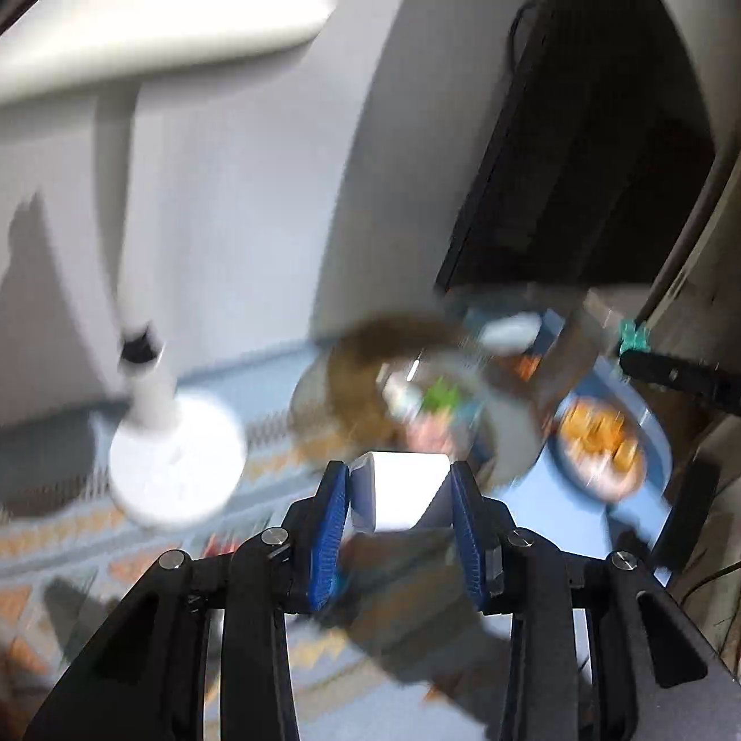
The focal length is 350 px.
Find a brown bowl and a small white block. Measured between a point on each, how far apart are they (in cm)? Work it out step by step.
Brown bowl: at (365, 365), depth ≈ 45.4 cm
Small white block: at (406, 488), depth ≈ 10.9 cm
Gap across the image ≈ 6.8 cm
Depth gap = 45.4 - 10.9 = 34.5 cm
Total distance = sqrt(gap across the image^2 + depth gap^2) = sqrt(6.8^2 + 34.5^2) = 35.2 cm
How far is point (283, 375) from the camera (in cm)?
43.5
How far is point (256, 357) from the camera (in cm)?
42.4
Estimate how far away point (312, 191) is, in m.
0.305
